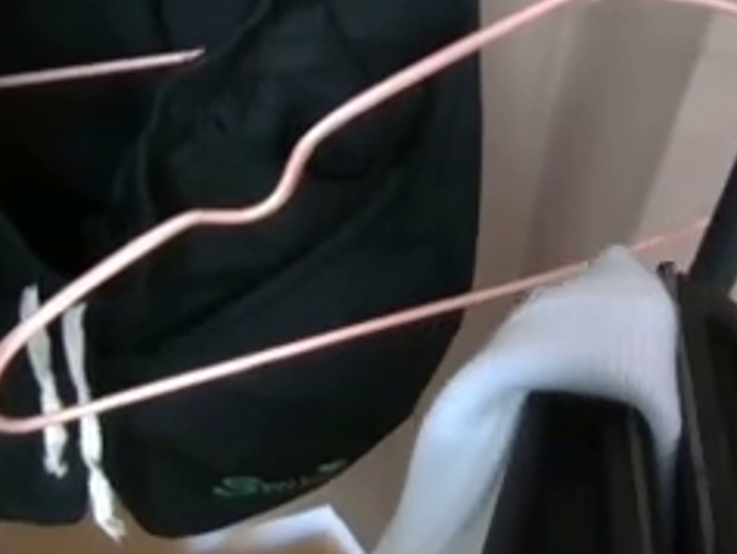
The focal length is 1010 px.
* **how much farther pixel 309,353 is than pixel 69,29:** 10.1 cm
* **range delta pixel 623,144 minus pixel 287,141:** 33.2 cm
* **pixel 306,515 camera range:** 146.4 cm
